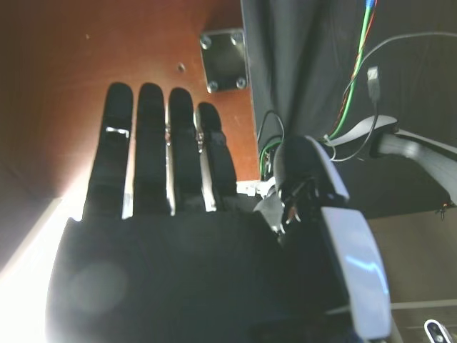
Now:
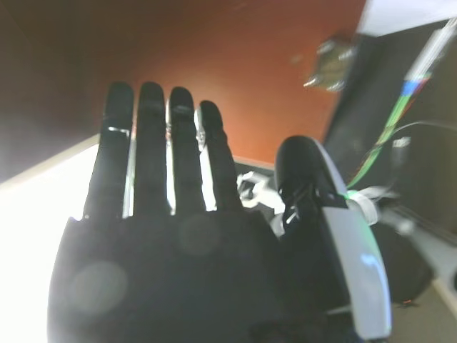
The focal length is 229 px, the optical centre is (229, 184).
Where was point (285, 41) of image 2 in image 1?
[158, 57]
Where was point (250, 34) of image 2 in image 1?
[119, 68]
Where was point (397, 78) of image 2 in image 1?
out of view
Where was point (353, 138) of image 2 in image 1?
[337, 61]
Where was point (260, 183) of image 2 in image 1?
hidden
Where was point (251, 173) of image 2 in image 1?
hidden
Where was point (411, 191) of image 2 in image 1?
[421, 93]
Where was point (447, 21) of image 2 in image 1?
out of view
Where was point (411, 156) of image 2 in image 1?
[410, 56]
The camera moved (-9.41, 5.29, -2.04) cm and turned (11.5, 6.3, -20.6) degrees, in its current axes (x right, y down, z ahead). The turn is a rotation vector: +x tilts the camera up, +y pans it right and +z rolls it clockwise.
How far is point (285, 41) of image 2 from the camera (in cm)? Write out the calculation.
Same point in image 1: (158, 57)
Lens distortion: small
With the camera's turn undone = (158, 57) rotated by (-11.5, -6.3, 20.6) degrees = (177, 89)
Parallax in x = 177 - 285 = -108 px
Pixels from centre = 177 - 229 = -52 px
Depth = (focal length * move right - pixels from centre * move ahead) / parallax = (229 * (-9.41) - (-52) * (-2.04)) / (-108) = (-2154.89 - 106.08) / (-108) = -2260.97 / (-108) = 20.9 cm
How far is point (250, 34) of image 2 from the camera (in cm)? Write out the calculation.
Same point in image 1: (119, 68)
Lens distortion: small
With the camera's turn undone = (119, 68) rotated by (-11.5, -6.3, 20.6) degrees = (138, 83)
Parallax in x = 138 - 250 = -112 px
Pixels from centre = 138 - 229 = -91 px
Depth = (focal length * move right - pixels from centre * move ahead) / parallax = (229 * (-9.41) - (-91) * (-2.04)) / (-112) = (-2154.89 - 185.64) / (-112) = -2340.53 / (-112) = 20.9 cm
